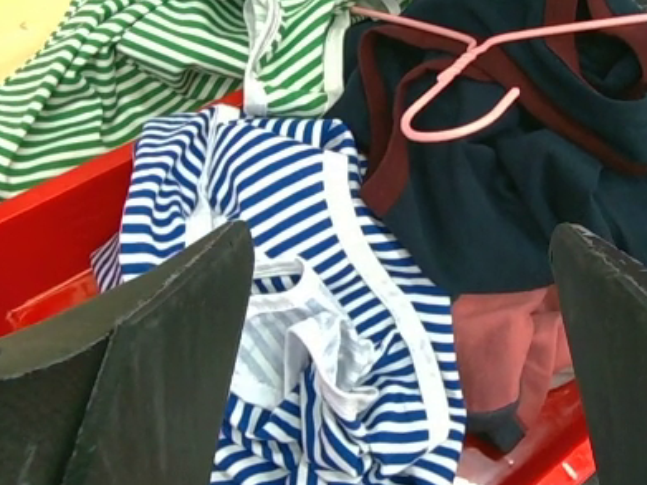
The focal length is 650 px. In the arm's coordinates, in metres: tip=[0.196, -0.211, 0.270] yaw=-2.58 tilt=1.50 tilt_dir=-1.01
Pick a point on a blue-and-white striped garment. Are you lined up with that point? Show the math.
Blue-and-white striped garment: at (323, 465)
Where the gripper would land if lowered straight down: (388, 438)
Gap right in the picture ~ -0.030 m
Gap up in the picture ~ -0.013 m
Picture right, in the arm's axes = (cos(yaw), sin(yaw)) = (cos(-2.58), sin(-2.58)) = (-0.846, -0.533)
Picture up, in the arm's axes = (-sin(yaw), cos(yaw)) = (0.533, -0.846)
Move = gap right * picture right + gap up * picture up = -0.030 * (-0.846, -0.533) + (-0.013) * (0.533, -0.846) = (0.018, 0.027) m
Target = tip + move = (0.196, -0.211) + (0.018, 0.027) = (0.214, -0.184) m
Distance to move = sqrt(0.018**2 + 0.027**2) = 0.032 m
Lined up (within 0.02 m)? 0.032 >= 0.02, so no
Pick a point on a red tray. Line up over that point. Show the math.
Red tray: at (4, 268)
Where the gripper would land if lowered straight down: (388, 438)
Gap right in the picture ~ -0.224 m
Gap up in the picture ~ 0.093 m
Picture right, in the arm's axes = (cos(yaw), sin(yaw)) = (cos(-2.58), sin(-2.58)) = (-0.846, -0.533)
Picture up, in the arm's axes = (-sin(yaw), cos(yaw)) = (0.533, -0.846)
Move = gap right * picture right + gap up * picture up = -0.224 * (-0.846, -0.533) + 0.093 * (0.533, -0.846) = (0.239, 0.041) m
Target = tip + move = (0.196, -0.211) + (0.239, 0.041) = (0.435, -0.170) m
Distance to move = sqrt(0.239**2 + 0.041**2) = 0.242 m
Lined up before moving (within 0.02 m)? 0.242 >= 0.02, so no
